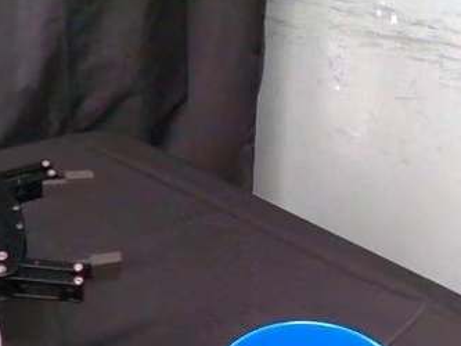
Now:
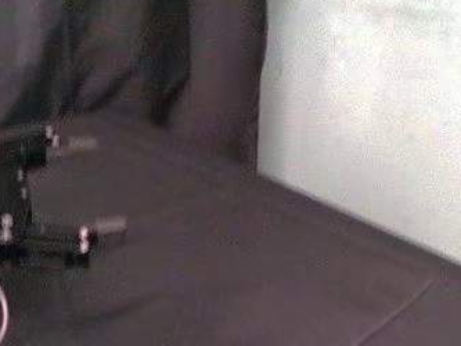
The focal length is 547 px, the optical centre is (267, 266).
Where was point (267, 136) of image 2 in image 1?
[264, 155]
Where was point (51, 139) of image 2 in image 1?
[48, 170]
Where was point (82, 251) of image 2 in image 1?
[76, 283]
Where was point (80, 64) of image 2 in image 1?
[79, 85]
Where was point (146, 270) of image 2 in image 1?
[140, 296]
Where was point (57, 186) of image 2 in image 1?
[53, 208]
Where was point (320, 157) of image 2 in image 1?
[316, 177]
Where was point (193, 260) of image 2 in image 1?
[187, 286]
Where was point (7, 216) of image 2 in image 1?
[2, 253]
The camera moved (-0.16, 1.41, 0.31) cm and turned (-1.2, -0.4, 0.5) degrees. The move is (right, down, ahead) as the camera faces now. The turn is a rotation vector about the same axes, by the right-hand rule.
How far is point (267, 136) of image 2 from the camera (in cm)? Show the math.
Same point in image 1: (264, 155)
Lens distortion: small
Corrected for the turn = (264, 155) rotated by (1.2, 0.4, -0.5) degrees = (267, 143)
Shift in y = 143 - 136 = 7 px, too small to triangulate
Depth by eye ≈ 101.9 cm
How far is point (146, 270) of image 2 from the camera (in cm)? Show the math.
Same point in image 1: (140, 296)
Lens distortion: small
Corrected for the turn = (140, 296) rotated by (1.2, 0.4, -0.5) degrees = (144, 286)
Shift in y = 286 - 270 = 16 px
Pixels from centre = 286 - 266 = 20 px
Depth = (focal length × move down - pixels from centre × move ahead) / shift = (547 × 1.41 - 20 × 0.31) / 16 = (771.27 - 6.2) / 16 = 765.07 / 16 = 47.8 cm
